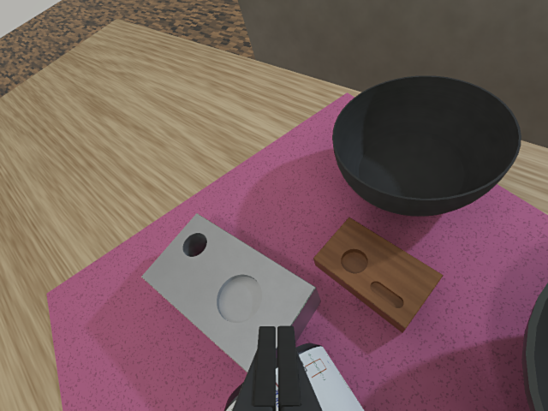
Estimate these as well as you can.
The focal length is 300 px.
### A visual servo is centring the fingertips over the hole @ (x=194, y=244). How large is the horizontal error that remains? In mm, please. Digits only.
115

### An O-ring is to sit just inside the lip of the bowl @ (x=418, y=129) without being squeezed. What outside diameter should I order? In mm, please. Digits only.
122

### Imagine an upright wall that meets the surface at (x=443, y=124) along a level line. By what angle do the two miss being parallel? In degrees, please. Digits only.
34

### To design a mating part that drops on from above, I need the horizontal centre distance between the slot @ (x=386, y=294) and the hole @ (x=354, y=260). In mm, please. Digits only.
31

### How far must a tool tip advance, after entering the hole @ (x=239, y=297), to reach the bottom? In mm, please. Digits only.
4

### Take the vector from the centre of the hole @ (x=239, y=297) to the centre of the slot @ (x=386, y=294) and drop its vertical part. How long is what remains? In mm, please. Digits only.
97

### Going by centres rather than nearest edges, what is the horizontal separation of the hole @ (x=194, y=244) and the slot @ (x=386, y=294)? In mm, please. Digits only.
143

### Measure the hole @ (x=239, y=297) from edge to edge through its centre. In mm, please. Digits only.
32

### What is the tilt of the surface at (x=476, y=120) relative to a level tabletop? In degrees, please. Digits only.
72

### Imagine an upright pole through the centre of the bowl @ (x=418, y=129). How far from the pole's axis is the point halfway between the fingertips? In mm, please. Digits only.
175

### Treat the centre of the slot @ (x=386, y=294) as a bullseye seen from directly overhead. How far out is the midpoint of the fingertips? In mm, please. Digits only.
67

